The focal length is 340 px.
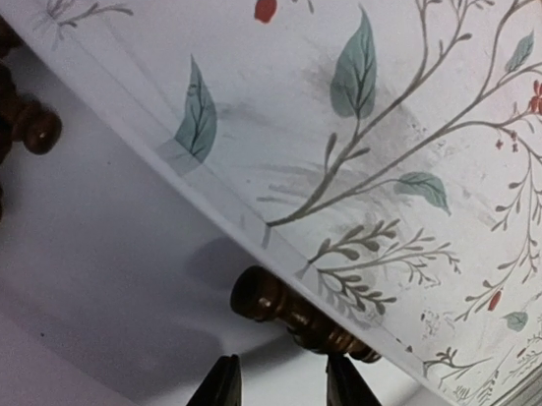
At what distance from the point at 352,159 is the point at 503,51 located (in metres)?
0.075

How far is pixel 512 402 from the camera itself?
16.9 cm

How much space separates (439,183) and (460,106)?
0.088 feet

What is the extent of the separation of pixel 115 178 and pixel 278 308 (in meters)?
0.054

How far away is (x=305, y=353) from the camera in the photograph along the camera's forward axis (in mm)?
106

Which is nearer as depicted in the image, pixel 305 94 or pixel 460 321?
pixel 305 94

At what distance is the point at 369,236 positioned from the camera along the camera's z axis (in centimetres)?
10.0

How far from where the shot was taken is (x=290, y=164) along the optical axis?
0.088 m

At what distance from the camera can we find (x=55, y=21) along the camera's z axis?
0.065 m

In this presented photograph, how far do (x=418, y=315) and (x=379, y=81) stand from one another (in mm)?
86

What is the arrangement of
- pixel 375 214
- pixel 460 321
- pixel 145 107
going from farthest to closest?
pixel 460 321
pixel 375 214
pixel 145 107

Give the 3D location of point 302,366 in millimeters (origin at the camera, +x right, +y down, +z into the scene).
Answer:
(11, 57, 107)

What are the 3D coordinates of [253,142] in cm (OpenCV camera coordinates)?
(-0.5, -1.6, 8.5)

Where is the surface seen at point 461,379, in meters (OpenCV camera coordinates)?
(0.098, 0.092, 0.137)

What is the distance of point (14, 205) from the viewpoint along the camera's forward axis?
73 mm

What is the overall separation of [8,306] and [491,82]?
6.93 inches

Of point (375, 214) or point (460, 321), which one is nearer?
point (375, 214)

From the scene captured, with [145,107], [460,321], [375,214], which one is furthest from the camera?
[460,321]

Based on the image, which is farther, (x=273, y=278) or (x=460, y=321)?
(x=460, y=321)

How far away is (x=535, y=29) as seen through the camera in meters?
0.094

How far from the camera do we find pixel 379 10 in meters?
0.081

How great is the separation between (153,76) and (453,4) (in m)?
0.095

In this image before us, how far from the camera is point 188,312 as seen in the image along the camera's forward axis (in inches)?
3.66
